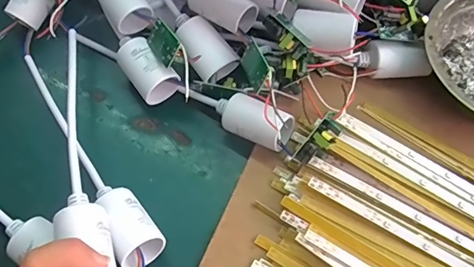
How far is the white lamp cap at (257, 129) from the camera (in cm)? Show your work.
Edge pixels: (224, 107), (291, 135)
Real span ≈ 4.8 cm
Apparent span = √((291 - 224)² + (135 - 107)²) = 73 px
Focal length ≈ 440 px
Depth = focal length × real span / apparent span = 440 × 4.8 / 73 = 28.9 cm
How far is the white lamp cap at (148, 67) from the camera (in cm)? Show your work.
Edge pixels: (125, 41), (168, 98)
Real span ≈ 5.1 cm
Apparent span = √((168 - 125)² + (98 - 41)²) = 71 px
Depth = focal length × real span / apparent span = 440 × 5.1 / 71 = 31.6 cm
